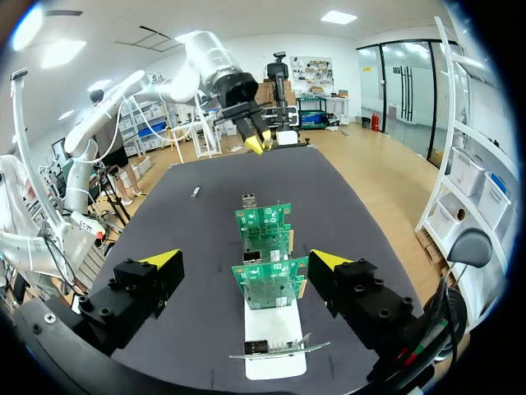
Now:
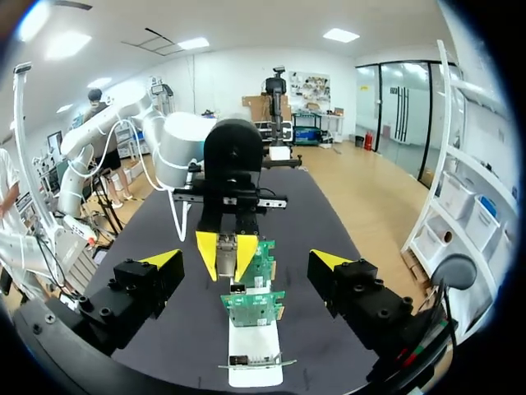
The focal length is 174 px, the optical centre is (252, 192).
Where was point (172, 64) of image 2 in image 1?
[171, 59]
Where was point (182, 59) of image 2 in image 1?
[180, 53]
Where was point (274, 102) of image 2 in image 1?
[277, 87]
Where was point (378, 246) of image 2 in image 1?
[392, 226]
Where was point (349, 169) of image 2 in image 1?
[358, 150]
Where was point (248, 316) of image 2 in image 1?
[266, 295]
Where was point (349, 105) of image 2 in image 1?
[353, 87]
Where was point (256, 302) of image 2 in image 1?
[274, 274]
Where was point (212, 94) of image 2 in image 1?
hidden
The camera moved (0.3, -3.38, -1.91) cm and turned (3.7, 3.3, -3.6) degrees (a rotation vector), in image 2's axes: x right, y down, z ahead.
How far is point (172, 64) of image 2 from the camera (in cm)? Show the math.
Same point in image 1: (171, 59)
Lens distortion: too large to triangulate
Depth ≈ 304.5 cm
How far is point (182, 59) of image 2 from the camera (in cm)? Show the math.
Same point in image 1: (180, 53)
Lens distortion: too large to triangulate
Depth ≈ 300.9 cm
